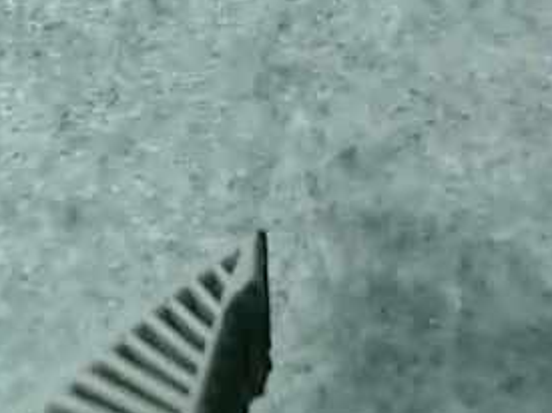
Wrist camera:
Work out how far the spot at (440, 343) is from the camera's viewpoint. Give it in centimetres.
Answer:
14.9 centimetres
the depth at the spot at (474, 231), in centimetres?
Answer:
15.2 centimetres
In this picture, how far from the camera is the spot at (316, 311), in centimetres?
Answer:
15.5 centimetres
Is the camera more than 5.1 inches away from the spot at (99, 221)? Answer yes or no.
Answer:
yes
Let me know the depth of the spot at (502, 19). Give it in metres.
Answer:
0.159 metres
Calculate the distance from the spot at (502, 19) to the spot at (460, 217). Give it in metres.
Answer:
0.038 metres
